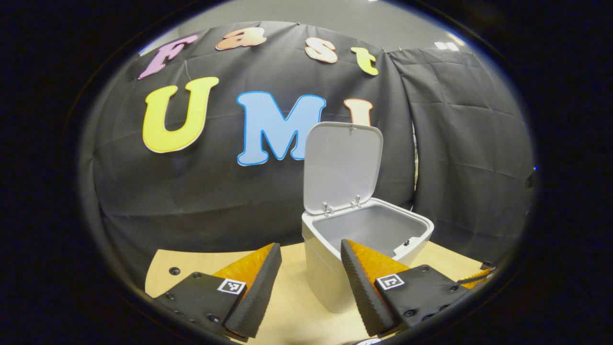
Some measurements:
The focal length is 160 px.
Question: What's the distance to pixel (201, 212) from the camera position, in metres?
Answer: It's 0.448 metres away.

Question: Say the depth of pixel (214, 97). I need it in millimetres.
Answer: The depth is 396 millimetres.

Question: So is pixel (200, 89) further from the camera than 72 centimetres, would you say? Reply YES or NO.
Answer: NO

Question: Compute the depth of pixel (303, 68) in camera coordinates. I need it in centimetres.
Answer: 50.8 centimetres.

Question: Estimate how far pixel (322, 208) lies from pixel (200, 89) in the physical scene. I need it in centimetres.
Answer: Approximately 59.3 centimetres.

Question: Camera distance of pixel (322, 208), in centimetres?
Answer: 32.1 centimetres.

